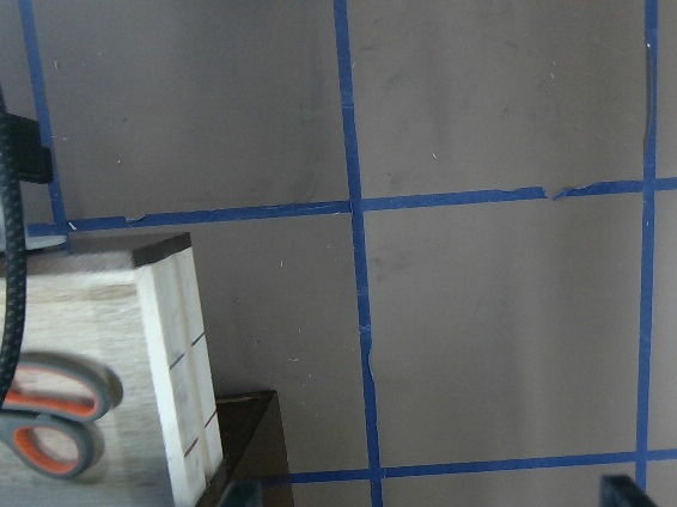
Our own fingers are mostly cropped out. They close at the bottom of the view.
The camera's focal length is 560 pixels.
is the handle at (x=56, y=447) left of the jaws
yes
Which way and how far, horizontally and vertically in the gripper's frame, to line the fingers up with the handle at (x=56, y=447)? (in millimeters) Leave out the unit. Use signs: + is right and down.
[-219, 61]
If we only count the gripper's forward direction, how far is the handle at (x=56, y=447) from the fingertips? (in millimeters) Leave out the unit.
179
